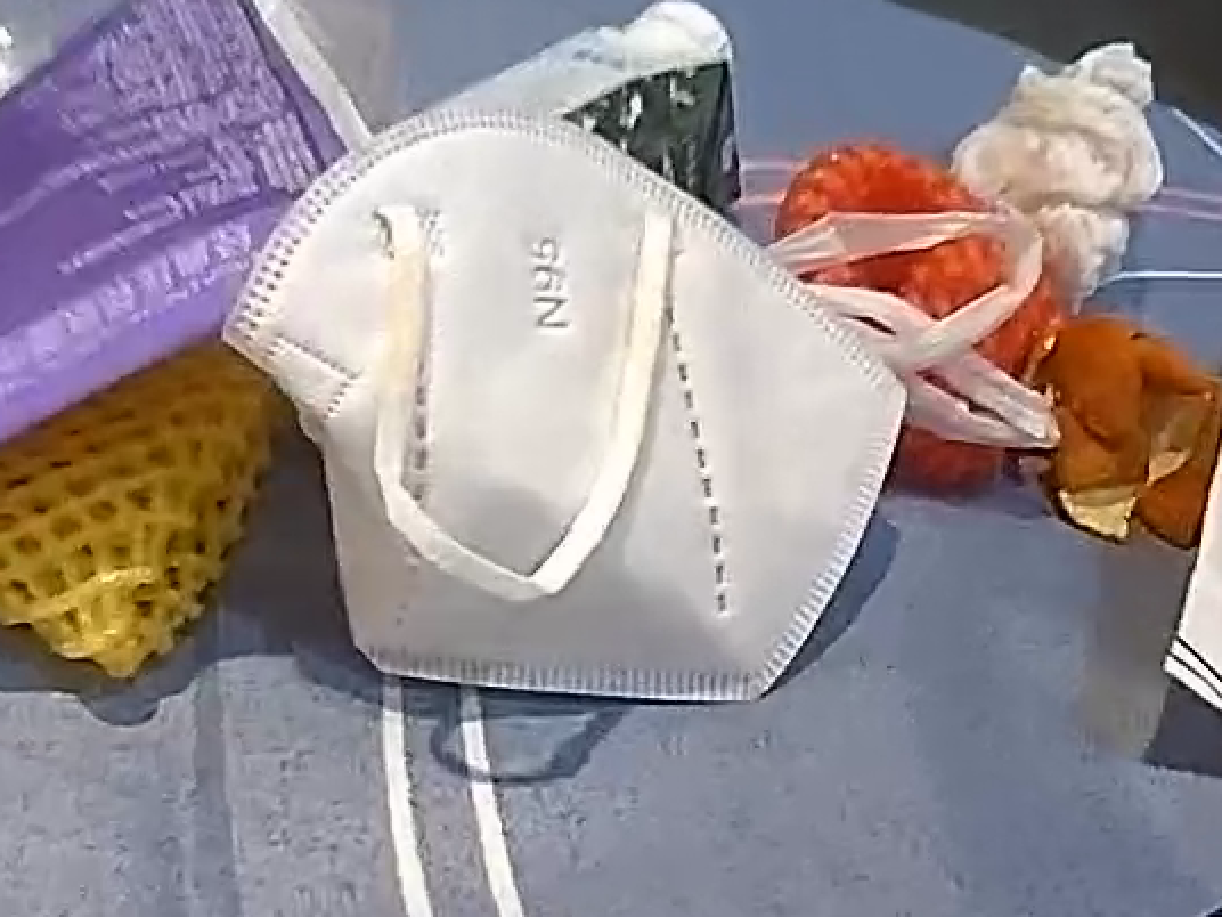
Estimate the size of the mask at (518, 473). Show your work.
Actual span ~ 9.4 cm
Endpoints: (390, 676), (694, 198)
Span in the image = sqrt((694 - 390)**2 + (676 - 198)**2) = 566 px
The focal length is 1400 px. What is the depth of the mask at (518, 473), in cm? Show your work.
Depth = focal length * actual span / span in the image = 1400 * 9.4 / 566 = 23.3 cm
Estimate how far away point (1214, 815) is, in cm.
22.0
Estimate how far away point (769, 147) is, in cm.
41.7
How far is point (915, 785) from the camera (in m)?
0.22
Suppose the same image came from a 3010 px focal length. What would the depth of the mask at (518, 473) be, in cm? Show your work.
Depth = focal length * actual span / span in the image = 3010 * 9.4 / 566 = 50.0 cm
